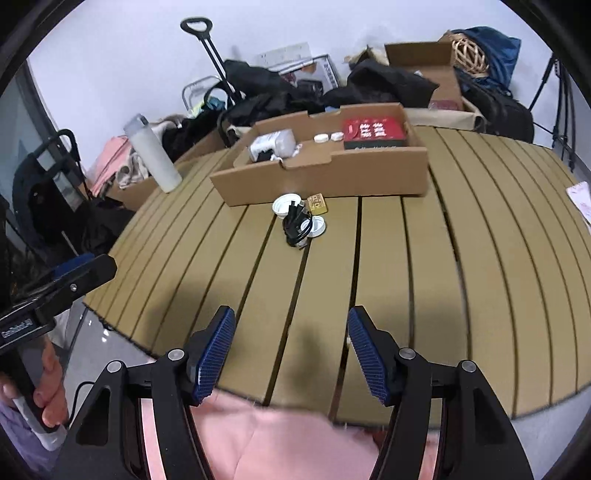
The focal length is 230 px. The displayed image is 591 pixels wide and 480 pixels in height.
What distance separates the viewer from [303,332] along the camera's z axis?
0.206 m

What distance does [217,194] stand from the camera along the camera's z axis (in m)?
0.420

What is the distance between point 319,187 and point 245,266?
144 millimetres

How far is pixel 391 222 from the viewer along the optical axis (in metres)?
0.256

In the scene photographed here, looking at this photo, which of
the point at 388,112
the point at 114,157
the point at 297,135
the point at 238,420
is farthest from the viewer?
the point at 114,157

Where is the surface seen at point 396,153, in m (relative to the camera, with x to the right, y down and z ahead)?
(0.122, -0.113, 0.227)

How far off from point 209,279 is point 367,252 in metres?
0.200

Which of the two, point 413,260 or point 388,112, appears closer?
point 413,260

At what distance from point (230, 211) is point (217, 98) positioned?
0.774 m

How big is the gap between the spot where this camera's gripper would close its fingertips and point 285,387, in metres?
0.097

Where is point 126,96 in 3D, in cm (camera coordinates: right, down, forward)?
(-109.3, -102.2, 92.9)

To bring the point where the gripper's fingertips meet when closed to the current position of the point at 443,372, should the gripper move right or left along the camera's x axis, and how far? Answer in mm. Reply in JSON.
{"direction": "right", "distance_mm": 56}

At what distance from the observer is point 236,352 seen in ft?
0.690

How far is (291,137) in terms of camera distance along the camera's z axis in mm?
420

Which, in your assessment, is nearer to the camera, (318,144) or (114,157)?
(318,144)

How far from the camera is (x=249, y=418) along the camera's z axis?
13.0cm

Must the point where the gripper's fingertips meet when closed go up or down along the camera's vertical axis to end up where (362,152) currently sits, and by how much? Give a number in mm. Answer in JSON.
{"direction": "up", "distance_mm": 152}

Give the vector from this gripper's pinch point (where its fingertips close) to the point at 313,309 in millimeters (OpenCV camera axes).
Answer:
(20, 21, 88)

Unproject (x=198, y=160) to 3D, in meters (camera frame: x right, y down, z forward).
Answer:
(-0.280, -0.275, 0.609)

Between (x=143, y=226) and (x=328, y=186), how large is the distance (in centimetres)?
43.8

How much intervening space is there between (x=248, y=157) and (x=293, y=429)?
441 mm

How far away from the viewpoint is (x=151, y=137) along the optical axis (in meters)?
0.419

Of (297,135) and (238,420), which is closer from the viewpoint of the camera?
(238,420)

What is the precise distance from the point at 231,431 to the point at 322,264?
18.7 centimetres

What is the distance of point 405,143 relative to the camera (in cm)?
30.0

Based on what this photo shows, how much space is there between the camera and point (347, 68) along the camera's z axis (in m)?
0.691

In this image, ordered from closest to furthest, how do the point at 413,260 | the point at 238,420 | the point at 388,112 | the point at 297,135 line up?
1. the point at 238,420
2. the point at 413,260
3. the point at 388,112
4. the point at 297,135
